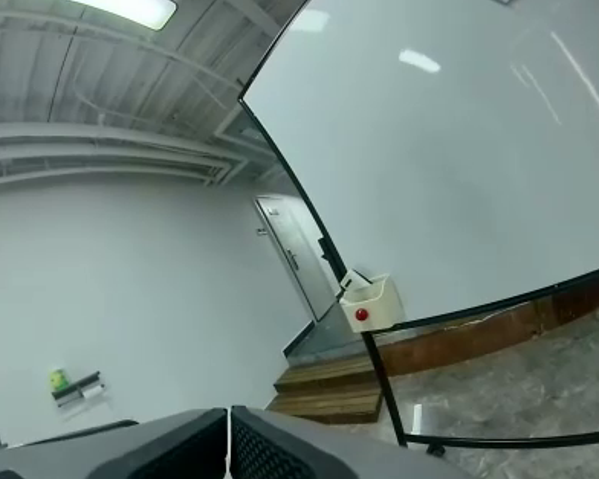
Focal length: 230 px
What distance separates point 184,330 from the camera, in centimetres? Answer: It's about 143.3 cm away.
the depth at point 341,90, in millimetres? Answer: Somewhere near 579 mm.
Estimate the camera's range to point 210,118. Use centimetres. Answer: It's roughly 217.3 cm from the lens.
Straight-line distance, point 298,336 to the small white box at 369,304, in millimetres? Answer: Around 2187 mm, point to point.
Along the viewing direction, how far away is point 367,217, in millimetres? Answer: Looks like 626 mm.
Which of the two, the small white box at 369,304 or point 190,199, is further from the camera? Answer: It would be point 190,199.
